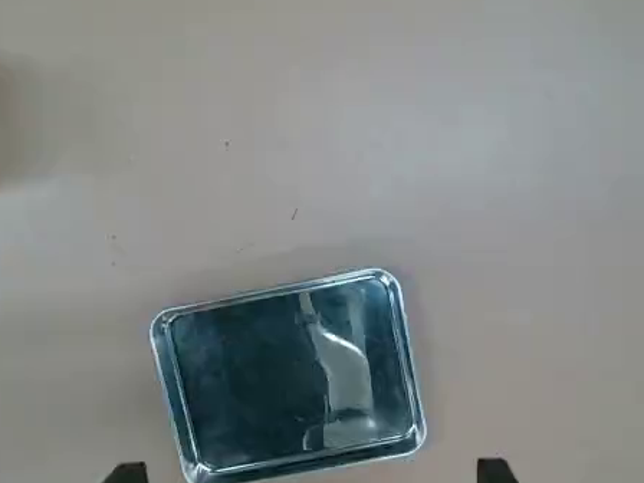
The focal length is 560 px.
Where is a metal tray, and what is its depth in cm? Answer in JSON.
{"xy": [286, 380], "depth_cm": 59.9}
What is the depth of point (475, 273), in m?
0.589
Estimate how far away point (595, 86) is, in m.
0.567
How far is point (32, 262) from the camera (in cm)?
59.0
